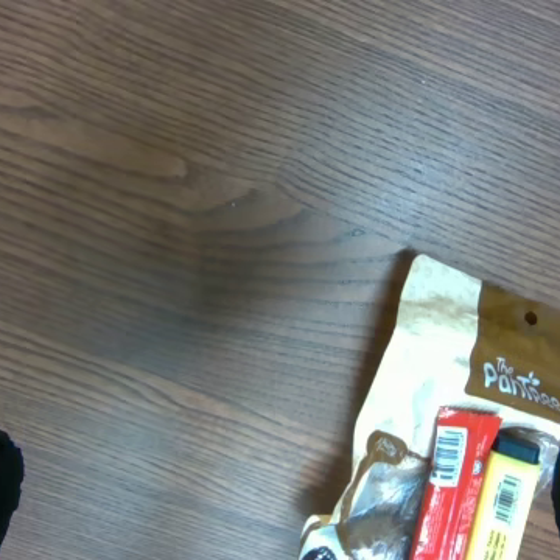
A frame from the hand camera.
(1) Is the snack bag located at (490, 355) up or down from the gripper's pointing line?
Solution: down
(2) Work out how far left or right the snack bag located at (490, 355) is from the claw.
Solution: 11.1 cm right
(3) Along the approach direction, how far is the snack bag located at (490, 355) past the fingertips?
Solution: 14.7 cm
